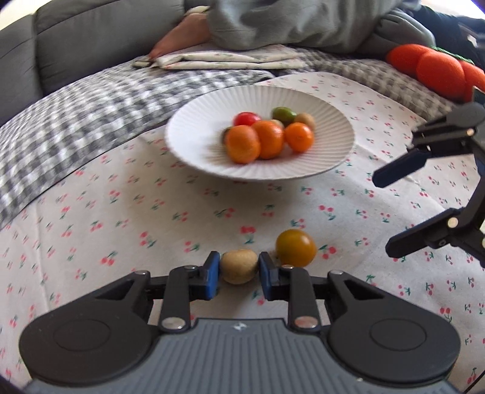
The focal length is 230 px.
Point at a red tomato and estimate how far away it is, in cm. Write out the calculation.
Position in the image: (245, 118)
Opposite edges: (233, 118), (260, 118)
Span in pixels = 260 − 233 = 27 px
Actual span ≈ 3.3 cm
Distance from the camera = focal length × actual span ÷ span in pixels = 230 × 3.3 ÷ 27 = 28.1 cm
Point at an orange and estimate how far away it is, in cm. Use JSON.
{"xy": [270, 133], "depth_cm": 22.5}
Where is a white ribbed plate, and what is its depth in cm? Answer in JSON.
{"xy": [192, 134], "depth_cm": 25.1}
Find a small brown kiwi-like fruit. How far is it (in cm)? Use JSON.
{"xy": [302, 118], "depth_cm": 24.5}
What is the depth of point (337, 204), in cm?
20.7
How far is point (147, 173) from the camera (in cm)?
25.0
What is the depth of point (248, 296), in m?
0.155
